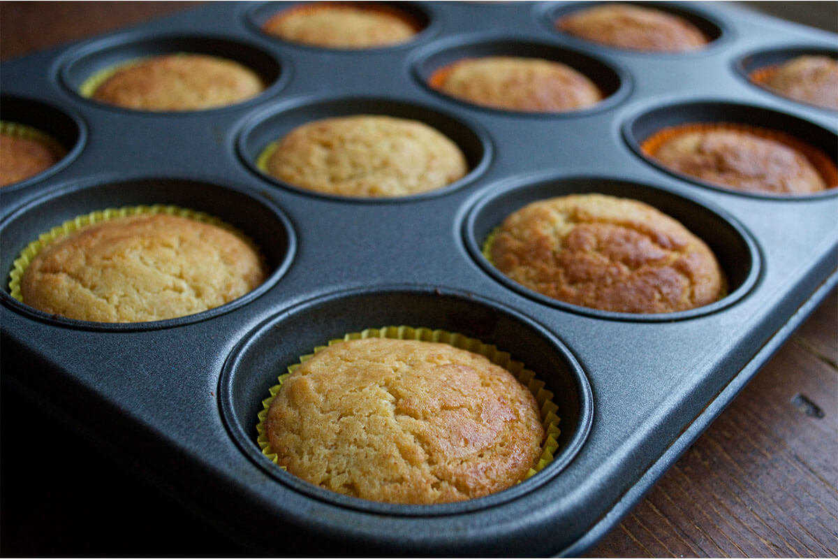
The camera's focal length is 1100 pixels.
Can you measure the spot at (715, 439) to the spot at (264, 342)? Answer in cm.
10.2 cm.
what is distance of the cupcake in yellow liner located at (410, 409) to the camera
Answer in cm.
22.0 cm.
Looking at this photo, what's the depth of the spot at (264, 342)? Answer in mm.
233 mm.
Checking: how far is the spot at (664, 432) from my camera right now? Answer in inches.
8.5 in.
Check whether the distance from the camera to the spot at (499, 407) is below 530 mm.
Yes.
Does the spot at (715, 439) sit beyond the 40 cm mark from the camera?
No.
